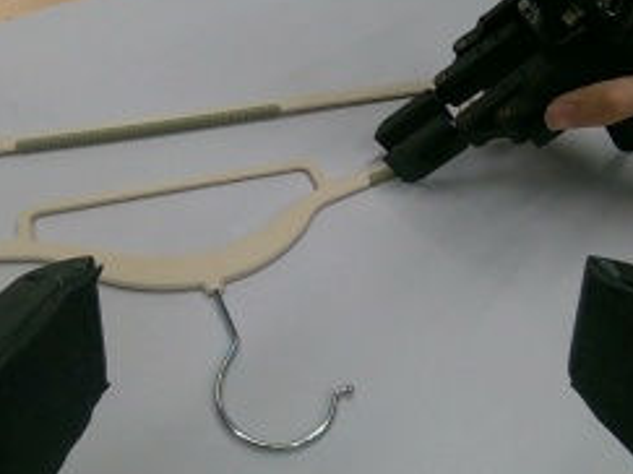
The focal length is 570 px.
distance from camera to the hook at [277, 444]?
20.3 centimetres

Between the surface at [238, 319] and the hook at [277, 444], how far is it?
5.8 centimetres

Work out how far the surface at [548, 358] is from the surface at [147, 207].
19.9 centimetres

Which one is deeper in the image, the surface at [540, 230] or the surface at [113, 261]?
the surface at [540, 230]

